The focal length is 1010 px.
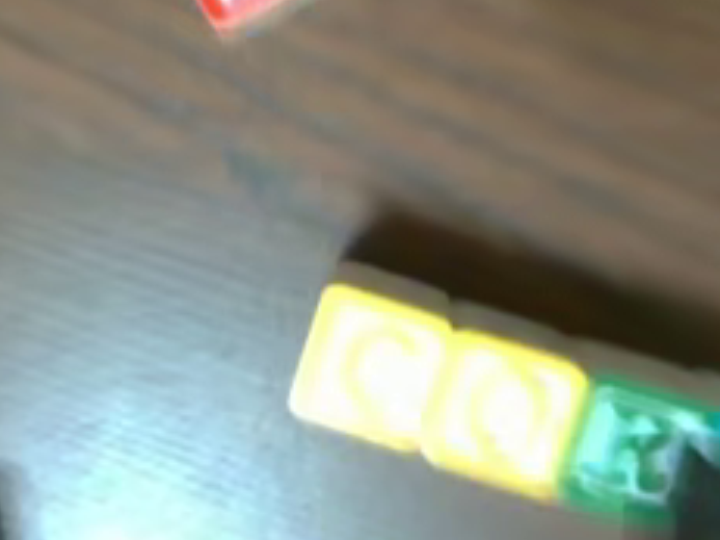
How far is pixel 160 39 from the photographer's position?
0.791 ft

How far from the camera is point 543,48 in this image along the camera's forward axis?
0.24 meters

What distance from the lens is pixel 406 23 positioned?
0.24 metres

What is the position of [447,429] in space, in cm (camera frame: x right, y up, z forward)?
(1.8, -3.3, 22.2)

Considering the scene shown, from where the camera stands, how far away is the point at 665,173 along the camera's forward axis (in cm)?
24.0

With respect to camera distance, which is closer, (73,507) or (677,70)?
(677,70)

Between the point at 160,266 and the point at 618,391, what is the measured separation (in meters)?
0.11

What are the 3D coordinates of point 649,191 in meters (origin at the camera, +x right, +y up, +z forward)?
(0.068, 0.019, 0.241)

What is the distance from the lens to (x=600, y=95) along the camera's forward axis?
0.779ft

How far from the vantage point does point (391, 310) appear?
0.22 meters

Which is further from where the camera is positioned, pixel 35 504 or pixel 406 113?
pixel 35 504

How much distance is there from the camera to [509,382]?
219mm

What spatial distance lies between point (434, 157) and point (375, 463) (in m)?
0.08

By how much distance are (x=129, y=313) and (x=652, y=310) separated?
128 millimetres

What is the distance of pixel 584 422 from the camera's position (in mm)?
220

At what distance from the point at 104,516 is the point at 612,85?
167 millimetres

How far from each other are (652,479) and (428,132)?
0.09 meters

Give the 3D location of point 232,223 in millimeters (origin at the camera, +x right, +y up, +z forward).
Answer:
(-32, 12, 249)

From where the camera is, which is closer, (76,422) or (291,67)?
(291,67)

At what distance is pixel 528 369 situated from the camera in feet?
0.72

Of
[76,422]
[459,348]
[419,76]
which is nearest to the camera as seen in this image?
[459,348]

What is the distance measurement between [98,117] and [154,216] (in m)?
0.03

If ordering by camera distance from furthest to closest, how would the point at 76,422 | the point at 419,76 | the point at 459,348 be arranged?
the point at 76,422 → the point at 419,76 → the point at 459,348
